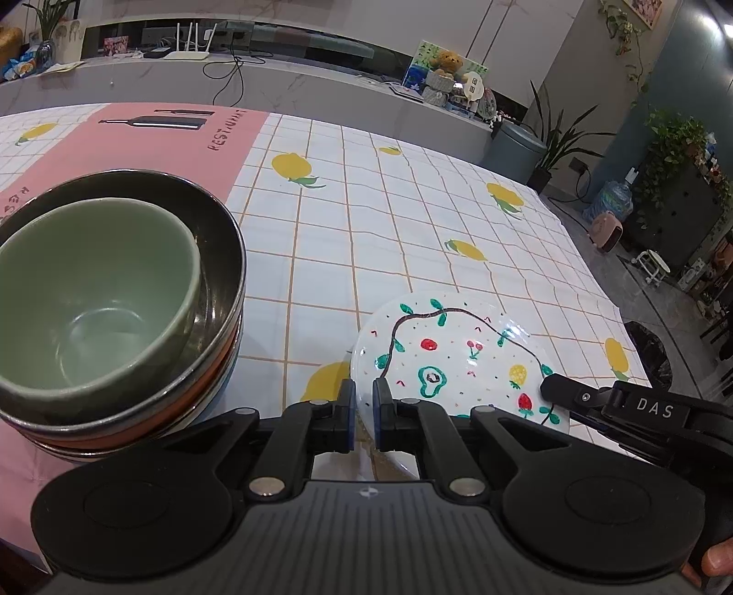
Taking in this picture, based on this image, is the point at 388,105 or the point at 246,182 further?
the point at 388,105

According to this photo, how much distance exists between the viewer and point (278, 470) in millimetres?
65

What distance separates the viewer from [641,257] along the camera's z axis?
1894 mm

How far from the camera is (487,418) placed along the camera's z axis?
0.090 metres

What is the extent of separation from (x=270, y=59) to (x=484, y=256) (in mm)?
1527

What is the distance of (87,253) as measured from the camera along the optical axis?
0.374 feet

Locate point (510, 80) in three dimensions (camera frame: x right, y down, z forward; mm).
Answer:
(768, -1212, 1426)

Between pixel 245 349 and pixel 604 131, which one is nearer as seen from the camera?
pixel 245 349

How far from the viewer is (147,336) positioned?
4.99 inches

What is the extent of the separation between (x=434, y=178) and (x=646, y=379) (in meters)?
0.411

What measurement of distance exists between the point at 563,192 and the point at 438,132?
3.969 feet

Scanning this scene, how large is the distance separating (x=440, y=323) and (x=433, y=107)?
4.827 ft

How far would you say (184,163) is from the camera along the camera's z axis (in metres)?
0.305

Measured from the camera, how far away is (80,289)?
11.7 cm

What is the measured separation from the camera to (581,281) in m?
0.419

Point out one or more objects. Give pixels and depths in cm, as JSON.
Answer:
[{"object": "green bowl", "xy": [92, 293], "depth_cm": 12.1}, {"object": "painted plate", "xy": [458, 362], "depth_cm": 20.5}, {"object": "dark bowl", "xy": [220, 256], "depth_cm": 11.7}, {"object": "lemon-print tablecloth", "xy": [412, 206], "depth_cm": 38.0}]

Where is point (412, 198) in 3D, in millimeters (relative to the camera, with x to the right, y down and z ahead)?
(54, -129, 393)

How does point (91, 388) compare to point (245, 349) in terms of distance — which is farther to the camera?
point (245, 349)
